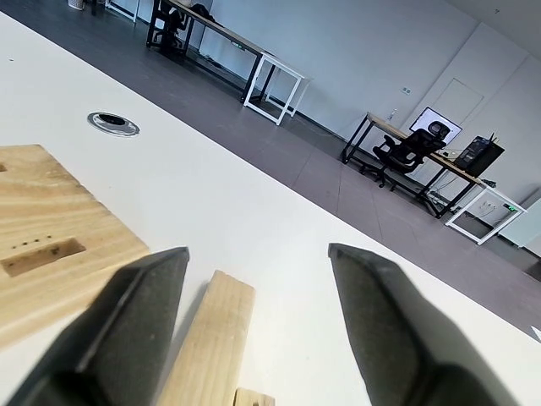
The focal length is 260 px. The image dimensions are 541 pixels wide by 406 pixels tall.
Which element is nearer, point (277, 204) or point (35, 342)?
point (35, 342)

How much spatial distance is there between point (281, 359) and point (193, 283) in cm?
8.4

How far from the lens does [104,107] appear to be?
0.33 m

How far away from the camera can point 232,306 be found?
0.550ft

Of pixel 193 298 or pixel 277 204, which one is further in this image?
pixel 277 204

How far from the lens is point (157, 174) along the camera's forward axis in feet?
0.91

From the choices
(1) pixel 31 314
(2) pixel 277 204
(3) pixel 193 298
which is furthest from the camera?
(2) pixel 277 204

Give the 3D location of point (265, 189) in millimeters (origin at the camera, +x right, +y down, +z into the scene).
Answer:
(-4, -44, 351)

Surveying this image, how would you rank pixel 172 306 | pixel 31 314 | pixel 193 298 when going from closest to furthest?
pixel 172 306
pixel 31 314
pixel 193 298

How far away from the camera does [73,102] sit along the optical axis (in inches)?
12.02

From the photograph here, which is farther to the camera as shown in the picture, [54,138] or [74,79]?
[74,79]

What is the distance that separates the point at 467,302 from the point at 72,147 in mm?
525

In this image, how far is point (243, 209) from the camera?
0.979ft

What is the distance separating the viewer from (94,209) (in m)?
0.18

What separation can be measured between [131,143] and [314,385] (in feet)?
0.99

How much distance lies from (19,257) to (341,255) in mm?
164

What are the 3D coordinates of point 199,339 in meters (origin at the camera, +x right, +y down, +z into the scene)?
(-0.038, 0.066, 0.143)

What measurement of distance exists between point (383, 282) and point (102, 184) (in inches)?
9.76

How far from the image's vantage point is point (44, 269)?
5.36 inches

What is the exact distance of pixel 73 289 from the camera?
138 millimetres

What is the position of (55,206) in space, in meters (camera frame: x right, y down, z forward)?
(-0.140, -0.010, 0.169)

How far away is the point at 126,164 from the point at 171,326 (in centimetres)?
23.5

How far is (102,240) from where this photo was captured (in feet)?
0.55
